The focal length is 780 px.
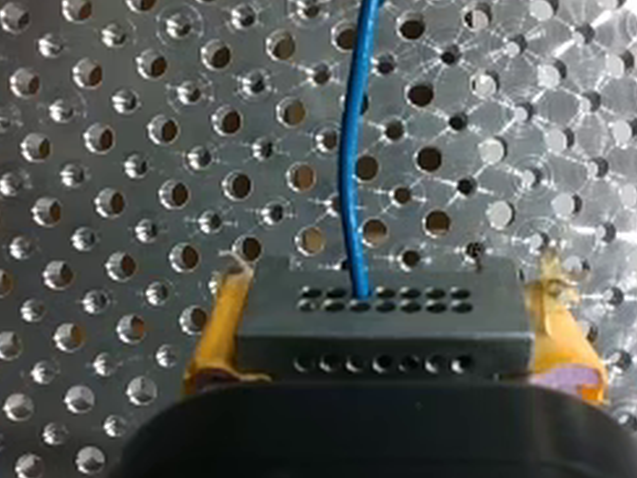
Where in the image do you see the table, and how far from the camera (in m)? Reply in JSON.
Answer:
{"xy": [27, 131], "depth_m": 0.254}

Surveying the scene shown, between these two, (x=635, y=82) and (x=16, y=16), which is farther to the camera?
(x=16, y=16)

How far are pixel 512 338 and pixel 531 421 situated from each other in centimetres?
3.0

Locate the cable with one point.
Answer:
(353,131)

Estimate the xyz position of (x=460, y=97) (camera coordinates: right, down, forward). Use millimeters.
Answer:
(44, -43, 239)

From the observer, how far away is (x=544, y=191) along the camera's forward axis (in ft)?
0.78

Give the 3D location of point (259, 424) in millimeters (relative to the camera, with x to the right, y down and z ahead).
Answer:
(-6, 19, 80)

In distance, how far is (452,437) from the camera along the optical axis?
0.08 m

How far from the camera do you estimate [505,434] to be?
0.251 ft

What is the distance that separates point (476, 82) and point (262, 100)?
0.218 ft

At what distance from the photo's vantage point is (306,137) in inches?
9.63

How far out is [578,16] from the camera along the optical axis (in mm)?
234

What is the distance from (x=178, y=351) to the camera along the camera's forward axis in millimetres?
253

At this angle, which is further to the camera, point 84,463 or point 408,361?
point 84,463

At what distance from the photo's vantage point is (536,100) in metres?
0.24

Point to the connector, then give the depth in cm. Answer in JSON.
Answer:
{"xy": [379, 319], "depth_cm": 11.2}

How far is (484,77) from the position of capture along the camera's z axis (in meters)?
0.24

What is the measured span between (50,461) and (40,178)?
90 mm
